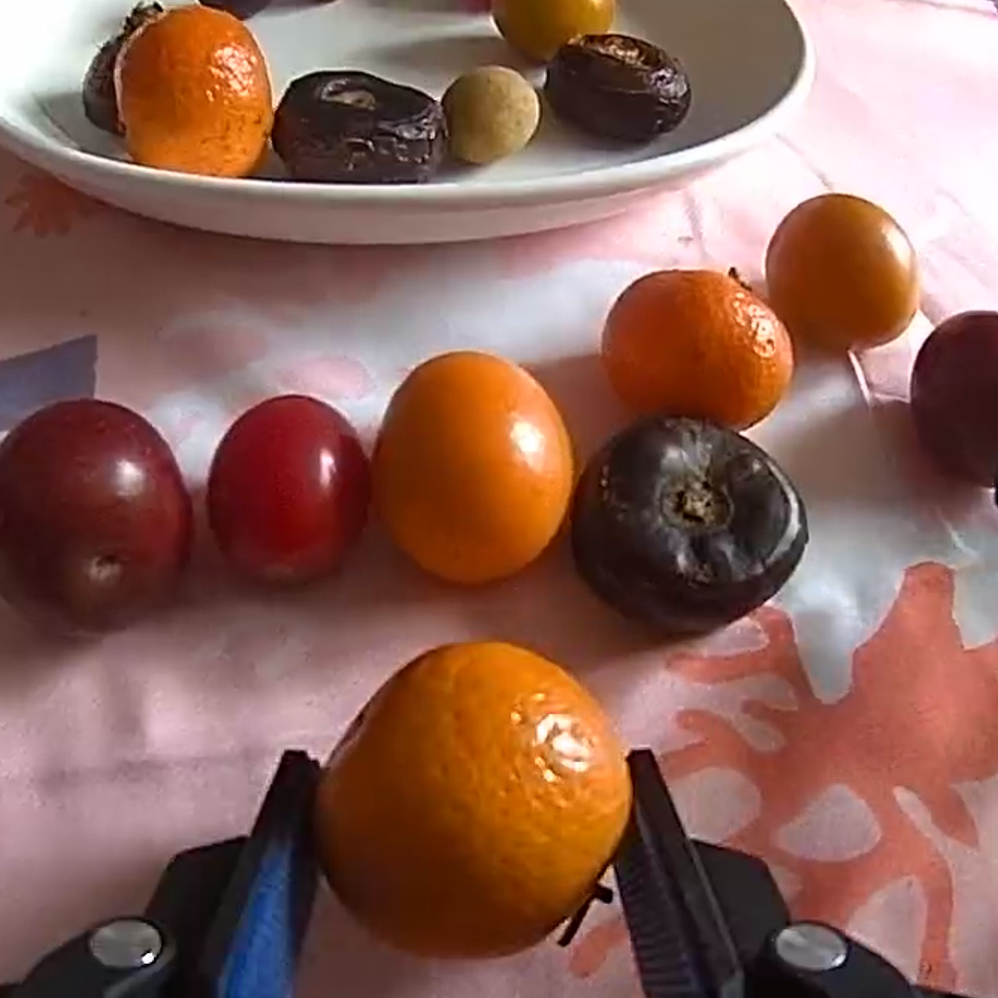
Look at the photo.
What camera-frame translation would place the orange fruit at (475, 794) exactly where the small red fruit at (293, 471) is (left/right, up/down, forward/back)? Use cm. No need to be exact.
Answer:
left 3 centimeters, up 4 centimeters and forward 5 centimeters
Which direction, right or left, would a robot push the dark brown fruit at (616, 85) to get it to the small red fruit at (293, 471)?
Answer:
left
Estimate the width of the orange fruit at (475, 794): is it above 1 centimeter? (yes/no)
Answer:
yes
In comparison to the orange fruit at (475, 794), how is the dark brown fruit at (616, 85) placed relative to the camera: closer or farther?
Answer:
farther
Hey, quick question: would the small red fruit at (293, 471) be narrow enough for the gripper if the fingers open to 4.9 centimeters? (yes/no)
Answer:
yes
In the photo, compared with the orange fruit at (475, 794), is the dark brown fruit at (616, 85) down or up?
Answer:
up
